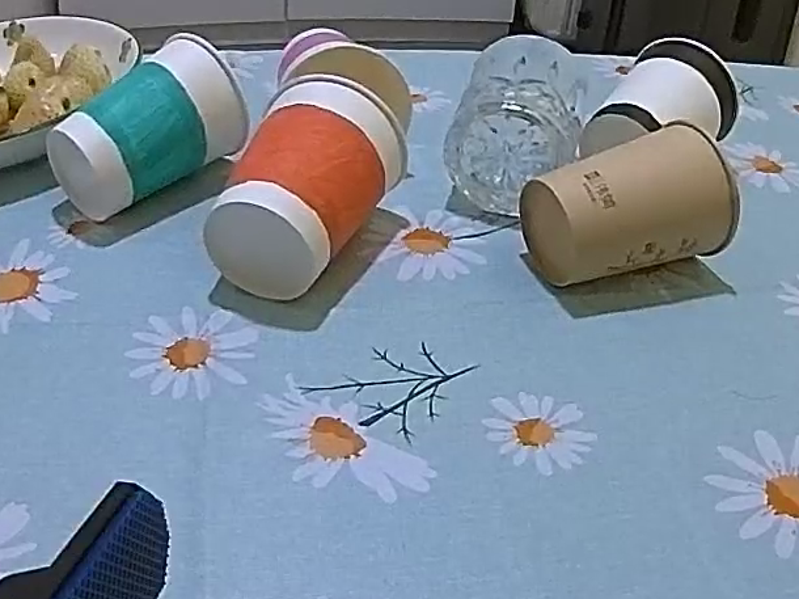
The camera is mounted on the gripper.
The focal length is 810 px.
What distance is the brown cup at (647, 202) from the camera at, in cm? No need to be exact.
36
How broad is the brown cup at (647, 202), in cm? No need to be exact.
6
